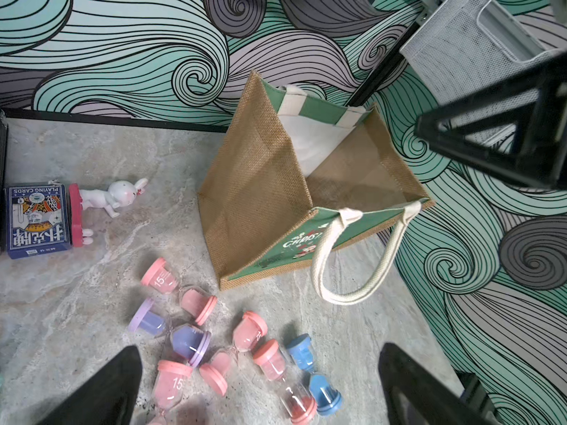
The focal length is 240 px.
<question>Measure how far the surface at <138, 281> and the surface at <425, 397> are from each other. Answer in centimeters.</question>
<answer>35.7 cm.</answer>
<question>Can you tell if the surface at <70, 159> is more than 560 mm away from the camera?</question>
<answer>No.</answer>
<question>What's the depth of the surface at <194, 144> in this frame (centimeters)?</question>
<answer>49.7 cm.</answer>
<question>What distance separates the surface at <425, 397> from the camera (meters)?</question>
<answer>0.073 m.</answer>
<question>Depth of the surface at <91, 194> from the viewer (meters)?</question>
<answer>0.310 m.</answer>
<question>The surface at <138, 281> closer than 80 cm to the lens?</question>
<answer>Yes.</answer>
